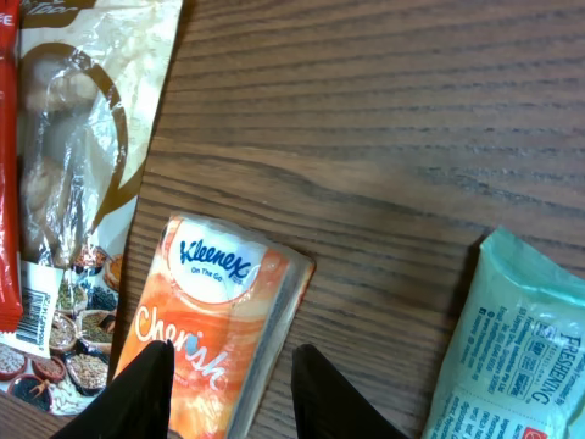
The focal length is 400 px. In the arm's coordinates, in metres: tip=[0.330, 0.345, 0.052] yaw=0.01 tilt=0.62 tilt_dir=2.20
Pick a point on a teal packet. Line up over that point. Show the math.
Teal packet: at (533, 384)
Where the gripper would land: (292, 322)
Gap right in the image ~ 0.069 m
Gap up in the image ~ -0.008 m
Image right, in the arm's axes = (cos(yaw), sin(yaw)) = (cos(0.01), sin(0.01)) = (1.000, 0.010)
Image up, in the arm's axes = (-sin(yaw), cos(yaw)) = (-0.010, 1.000)
Move = gap right * image right + gap up * image up = 0.069 * (1.000, 0.010) + (-0.008) * (-0.010, 1.000) = (0.069, -0.007) m
New position = tip + move = (0.330, 0.345) + (0.069, -0.007) = (0.399, 0.338) m
Distance to move = sqrt(0.069**2 + (-0.007)**2) = 0.069 m
Already lined up (within 0.02 m)? 0.069 >= 0.02, so no
